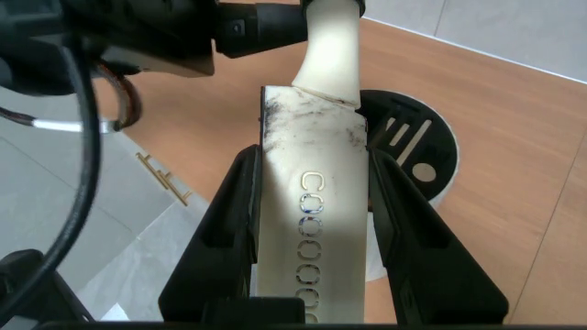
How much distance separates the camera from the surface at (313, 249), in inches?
5 inches
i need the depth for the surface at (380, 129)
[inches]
12 inches
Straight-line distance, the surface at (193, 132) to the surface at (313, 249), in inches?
21 inches
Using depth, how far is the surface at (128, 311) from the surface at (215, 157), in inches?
40 inches
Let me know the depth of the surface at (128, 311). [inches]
47 inches
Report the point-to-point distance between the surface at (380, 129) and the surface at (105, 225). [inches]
47 inches
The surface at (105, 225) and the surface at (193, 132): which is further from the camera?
the surface at (105, 225)
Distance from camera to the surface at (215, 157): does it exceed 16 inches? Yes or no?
yes
